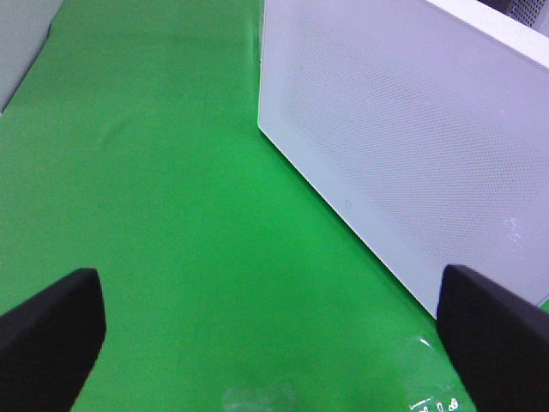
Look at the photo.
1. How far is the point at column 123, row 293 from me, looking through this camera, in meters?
around 0.404 m
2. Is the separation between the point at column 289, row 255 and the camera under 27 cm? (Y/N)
N
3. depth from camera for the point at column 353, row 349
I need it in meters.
around 0.372 m
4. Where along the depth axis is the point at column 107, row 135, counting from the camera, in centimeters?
around 55.7 cm
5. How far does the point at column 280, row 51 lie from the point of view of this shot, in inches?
around 17.3 in
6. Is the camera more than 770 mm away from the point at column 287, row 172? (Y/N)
N
